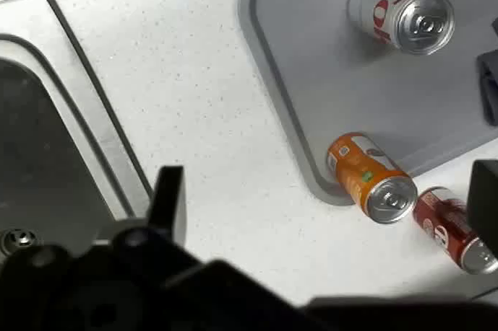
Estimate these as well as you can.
the orange can at <376, 182> aperture needed: 56 mm
the orange can at <376, 182> depth (from camera): 509 mm
